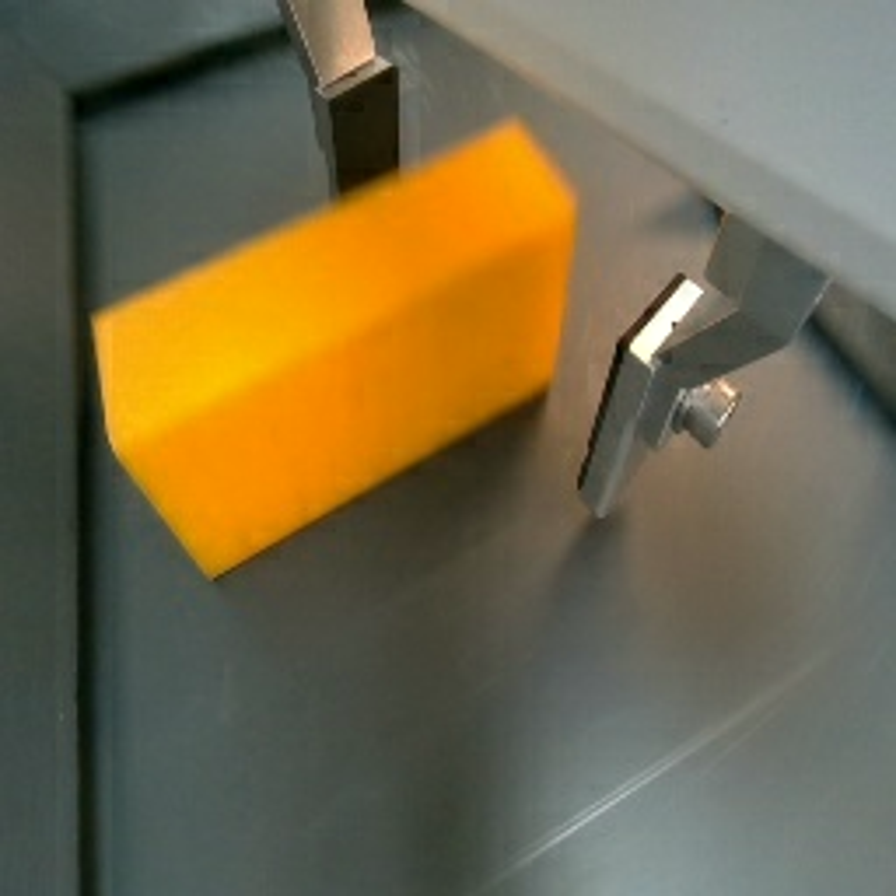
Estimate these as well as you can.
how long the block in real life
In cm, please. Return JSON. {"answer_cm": 9.8}
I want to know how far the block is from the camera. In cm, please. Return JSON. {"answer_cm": 10.6}
